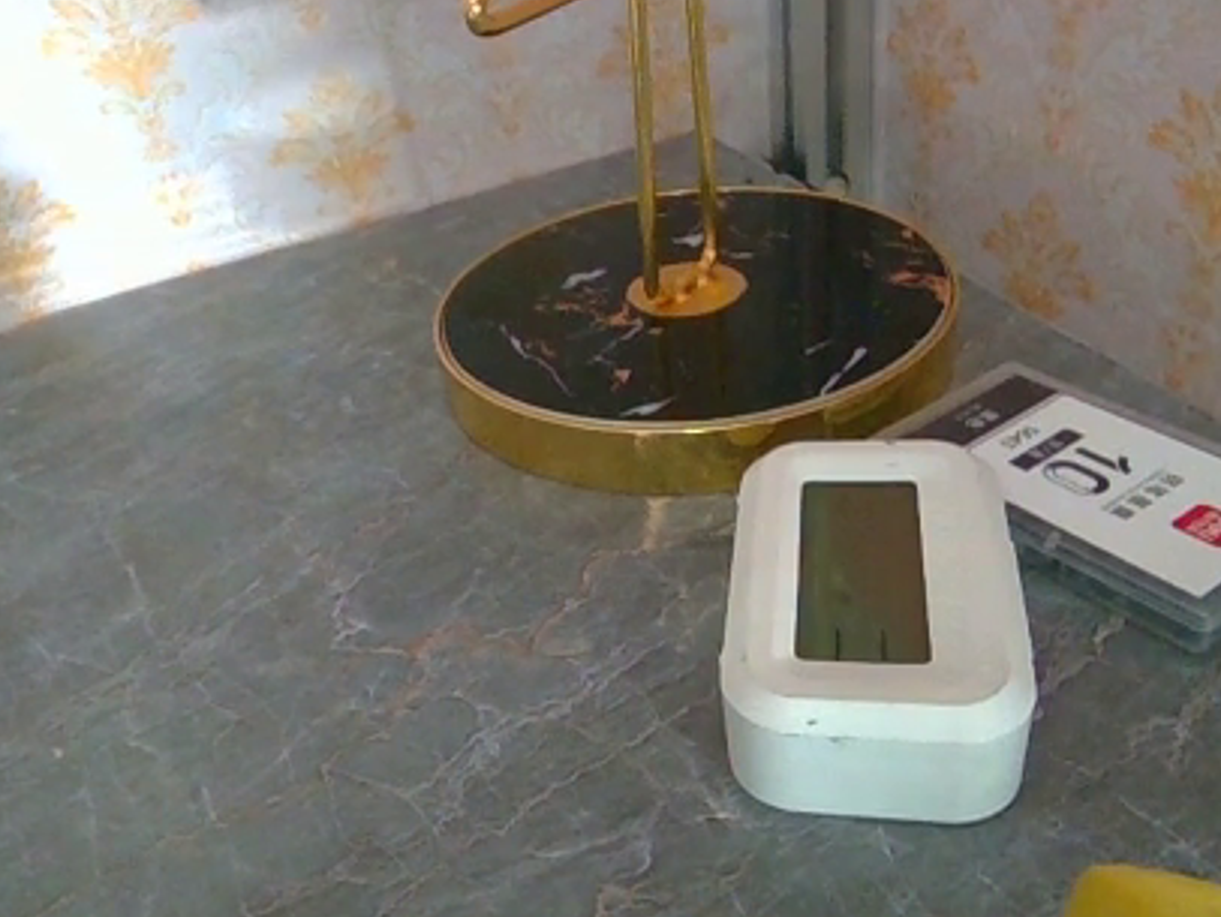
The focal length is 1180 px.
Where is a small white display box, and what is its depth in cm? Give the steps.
Position in the image: (879, 632)
Edge pixels: (726, 632), (1030, 632)
Span in the image = 1030 - 726 = 304 px
Actual span ≈ 5.5 cm
Depth = focal length * actual span / span in the image = 1180 * 5.5 / 304 = 21.3 cm
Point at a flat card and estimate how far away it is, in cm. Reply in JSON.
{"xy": [1132, 494], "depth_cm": 26.0}
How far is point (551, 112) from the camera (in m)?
0.502
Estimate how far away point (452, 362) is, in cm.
34.5
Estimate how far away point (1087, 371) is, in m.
0.322
